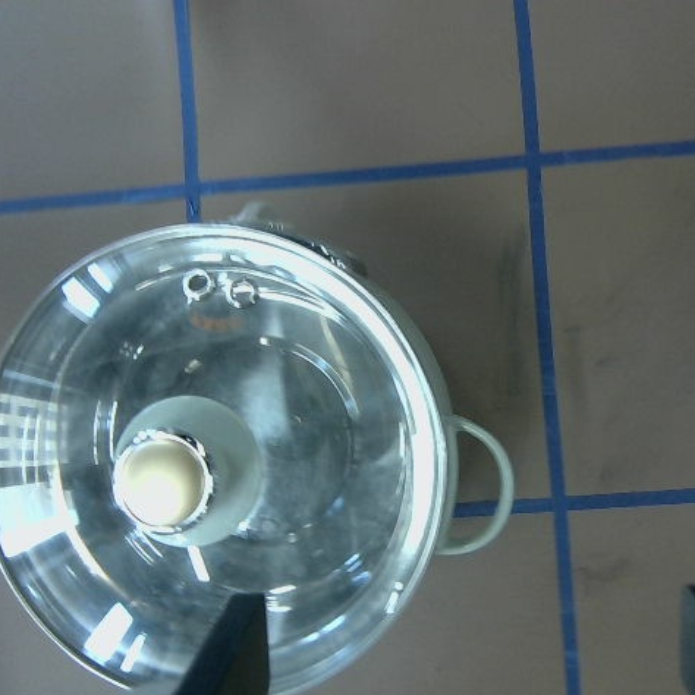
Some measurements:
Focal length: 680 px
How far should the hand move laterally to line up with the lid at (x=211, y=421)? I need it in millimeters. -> Something like 106 mm to the left.
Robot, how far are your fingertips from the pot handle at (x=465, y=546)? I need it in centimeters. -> Distance is 31.5 cm.
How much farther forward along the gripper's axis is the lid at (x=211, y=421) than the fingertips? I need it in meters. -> The lid at (x=211, y=421): 0.150 m.
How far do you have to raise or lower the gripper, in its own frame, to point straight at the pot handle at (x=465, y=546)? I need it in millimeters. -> The gripper should go 103 mm down.
